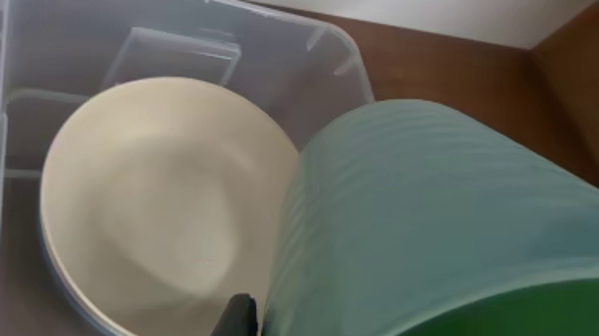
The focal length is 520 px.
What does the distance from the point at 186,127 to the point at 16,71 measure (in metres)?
0.133

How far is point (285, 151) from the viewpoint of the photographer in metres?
0.426

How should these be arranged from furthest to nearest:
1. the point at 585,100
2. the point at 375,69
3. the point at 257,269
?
the point at 585,100
the point at 375,69
the point at 257,269

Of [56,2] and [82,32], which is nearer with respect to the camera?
[56,2]

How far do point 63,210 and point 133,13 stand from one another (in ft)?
0.477

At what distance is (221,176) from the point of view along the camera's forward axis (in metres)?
0.429

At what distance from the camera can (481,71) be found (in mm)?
834

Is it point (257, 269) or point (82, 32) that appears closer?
point (82, 32)

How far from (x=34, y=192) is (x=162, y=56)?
0.141 m

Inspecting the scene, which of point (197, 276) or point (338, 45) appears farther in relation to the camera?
point (338, 45)

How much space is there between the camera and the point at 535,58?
97.0 cm

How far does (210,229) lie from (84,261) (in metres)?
0.104

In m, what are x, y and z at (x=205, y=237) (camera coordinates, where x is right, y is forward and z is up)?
(-0.073, 0.400, -0.053)

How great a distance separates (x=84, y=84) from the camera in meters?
0.411

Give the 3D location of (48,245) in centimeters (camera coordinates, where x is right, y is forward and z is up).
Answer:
(-14.2, 28.9, -4.4)

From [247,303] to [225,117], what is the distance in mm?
340

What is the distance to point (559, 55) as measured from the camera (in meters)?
0.958

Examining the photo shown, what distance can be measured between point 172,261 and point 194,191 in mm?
62

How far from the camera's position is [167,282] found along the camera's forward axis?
0.366 meters

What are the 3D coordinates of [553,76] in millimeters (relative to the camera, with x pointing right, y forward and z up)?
(465, 969, 170)

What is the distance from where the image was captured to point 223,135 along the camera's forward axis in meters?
0.425

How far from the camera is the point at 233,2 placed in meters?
0.383

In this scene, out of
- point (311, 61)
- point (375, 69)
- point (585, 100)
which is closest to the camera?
point (311, 61)
